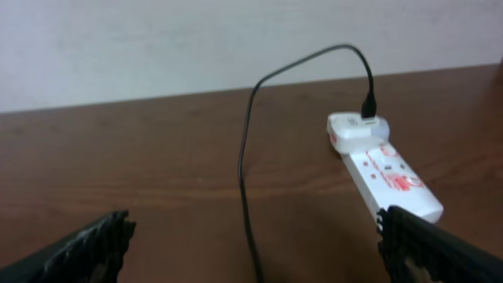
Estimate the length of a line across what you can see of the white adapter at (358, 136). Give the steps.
Actual size ≈ 5.2 cm
Endpoints: (358, 113), (358, 151)
Size in pixels = 151 − 113 = 38 px
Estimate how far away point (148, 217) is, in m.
0.313
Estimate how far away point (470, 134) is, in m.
0.384
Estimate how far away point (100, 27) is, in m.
0.530
